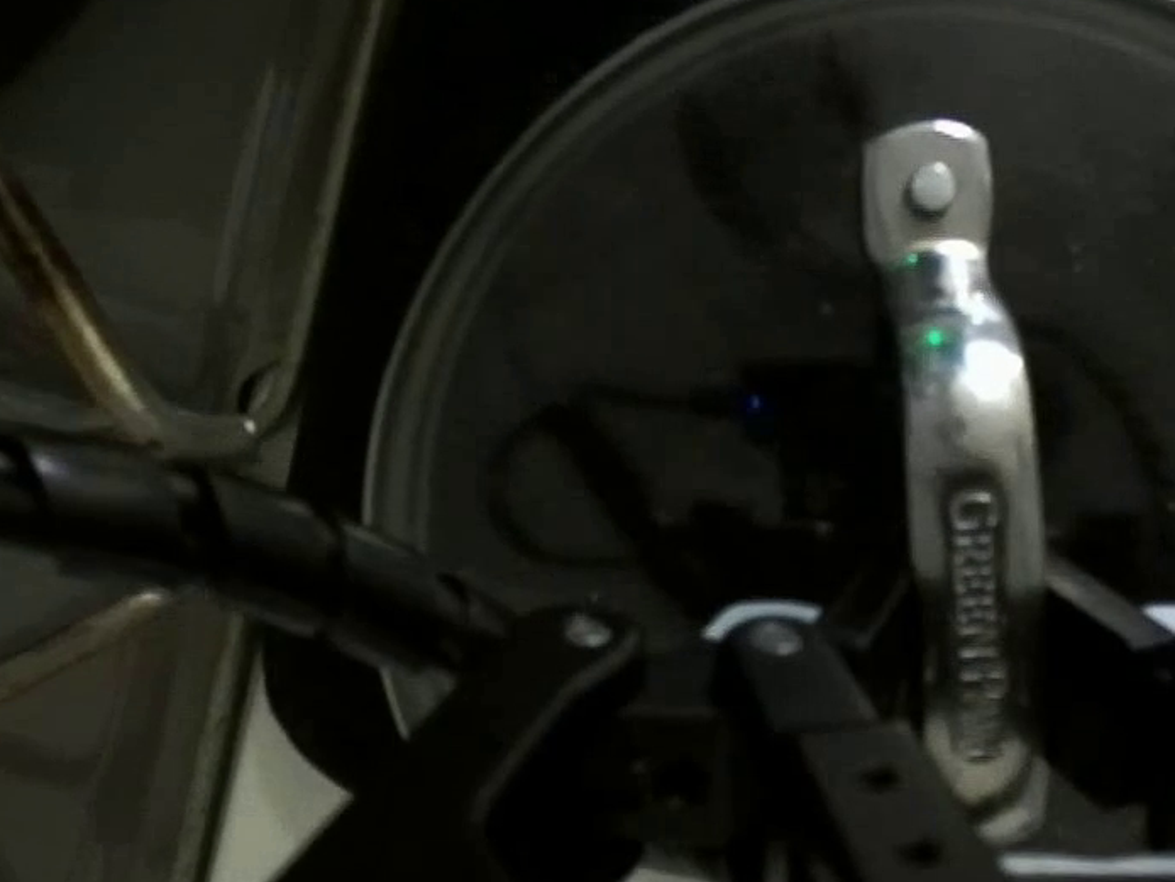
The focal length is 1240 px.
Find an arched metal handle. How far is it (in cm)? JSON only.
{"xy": [965, 407], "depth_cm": 14.1}
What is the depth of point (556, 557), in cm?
19.7
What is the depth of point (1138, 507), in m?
0.19
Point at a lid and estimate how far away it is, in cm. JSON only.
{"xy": [688, 258], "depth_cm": 18.8}
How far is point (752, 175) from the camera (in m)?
0.19
